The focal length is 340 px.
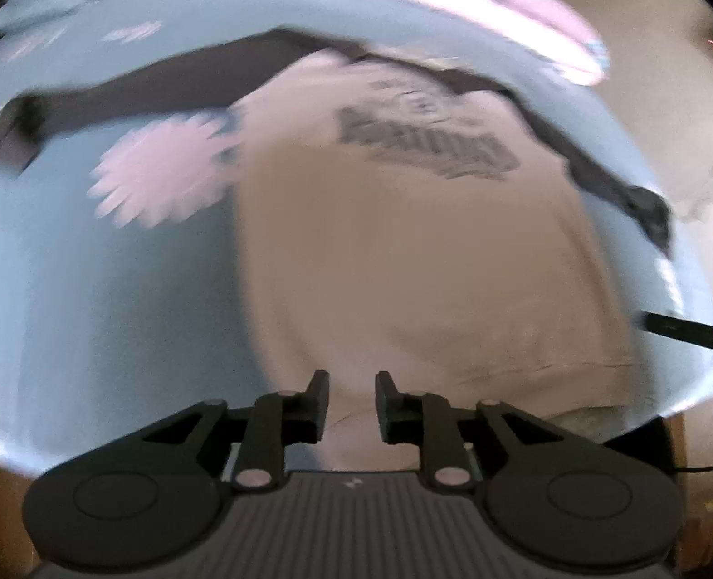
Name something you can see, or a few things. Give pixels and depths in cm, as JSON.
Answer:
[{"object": "light-blue bed sheet", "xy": [106, 288], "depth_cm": 20.9}, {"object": "beige sweatshirt", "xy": [401, 264], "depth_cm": 27.6}]

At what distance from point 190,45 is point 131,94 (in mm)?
150

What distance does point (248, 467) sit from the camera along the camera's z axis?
0.06 meters

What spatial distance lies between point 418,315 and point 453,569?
0.23m

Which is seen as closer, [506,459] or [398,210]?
[506,459]

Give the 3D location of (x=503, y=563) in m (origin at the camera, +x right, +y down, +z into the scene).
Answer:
(0.022, 0.040, 0.034)

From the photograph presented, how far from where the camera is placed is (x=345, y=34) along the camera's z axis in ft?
1.48

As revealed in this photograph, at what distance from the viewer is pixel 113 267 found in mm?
217

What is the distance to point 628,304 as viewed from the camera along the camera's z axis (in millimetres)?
356

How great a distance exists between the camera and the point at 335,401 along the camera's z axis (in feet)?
0.71

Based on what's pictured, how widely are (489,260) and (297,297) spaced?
0.18 meters

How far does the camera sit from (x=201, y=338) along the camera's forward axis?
0.22 m

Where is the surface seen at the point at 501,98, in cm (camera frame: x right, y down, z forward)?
(22.1, -29.2, 42.2)

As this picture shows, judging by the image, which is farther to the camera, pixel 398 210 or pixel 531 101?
pixel 531 101

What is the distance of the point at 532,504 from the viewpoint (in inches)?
1.77

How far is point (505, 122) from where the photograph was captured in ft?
1.39

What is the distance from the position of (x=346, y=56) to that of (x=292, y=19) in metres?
0.20
